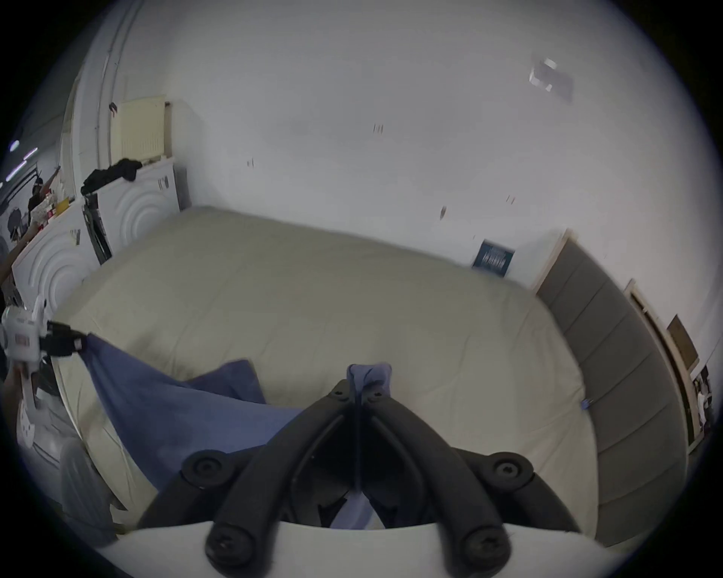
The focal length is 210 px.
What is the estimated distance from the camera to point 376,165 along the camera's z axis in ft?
2.588

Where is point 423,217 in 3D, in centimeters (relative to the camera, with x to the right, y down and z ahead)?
(26.5, -31.2, 86.9)

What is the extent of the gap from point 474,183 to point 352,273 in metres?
0.620

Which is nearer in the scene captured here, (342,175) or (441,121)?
(441,121)

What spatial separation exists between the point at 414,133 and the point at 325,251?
58.6 centimetres

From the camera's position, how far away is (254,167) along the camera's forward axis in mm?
894

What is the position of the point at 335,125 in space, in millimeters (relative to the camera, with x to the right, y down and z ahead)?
(-108, -679, 717)

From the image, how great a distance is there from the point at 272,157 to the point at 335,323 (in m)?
0.877

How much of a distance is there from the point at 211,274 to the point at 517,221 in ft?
3.970

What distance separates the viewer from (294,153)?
822 millimetres

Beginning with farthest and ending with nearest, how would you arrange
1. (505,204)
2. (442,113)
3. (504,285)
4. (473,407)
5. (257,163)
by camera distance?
(257,163), (504,285), (505,204), (442,113), (473,407)

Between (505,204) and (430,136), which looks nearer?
(430,136)

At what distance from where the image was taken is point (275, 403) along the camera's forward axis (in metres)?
0.336

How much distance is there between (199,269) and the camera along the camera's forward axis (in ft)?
1.905

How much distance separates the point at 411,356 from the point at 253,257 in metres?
0.597

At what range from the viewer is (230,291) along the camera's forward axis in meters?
0.534

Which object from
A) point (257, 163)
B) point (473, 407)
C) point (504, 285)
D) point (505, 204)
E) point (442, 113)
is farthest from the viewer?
point (257, 163)

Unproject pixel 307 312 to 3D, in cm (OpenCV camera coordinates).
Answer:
(-13.6, 5.8, 52.7)

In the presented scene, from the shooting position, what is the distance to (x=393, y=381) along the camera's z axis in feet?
1.358

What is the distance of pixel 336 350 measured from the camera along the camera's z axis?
45.3 cm

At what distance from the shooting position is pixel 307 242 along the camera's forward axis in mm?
812

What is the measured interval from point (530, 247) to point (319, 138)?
1.075 meters

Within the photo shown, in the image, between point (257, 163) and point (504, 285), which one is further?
point (257, 163)
